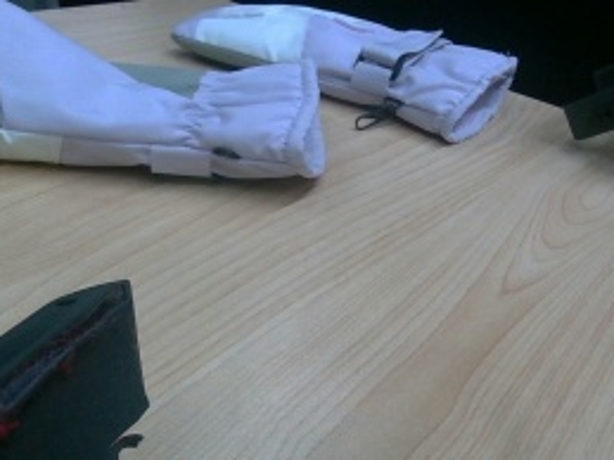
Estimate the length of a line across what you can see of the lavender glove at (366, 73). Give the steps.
Actual span ≈ 24.1 cm
Opposite edges: (175, 38), (503, 98)
Span in pixels = √((503 - 175)² + (98 - 38)²) = 333 px
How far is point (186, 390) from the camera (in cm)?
15.4
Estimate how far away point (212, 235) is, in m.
0.22
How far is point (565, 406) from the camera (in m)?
0.17
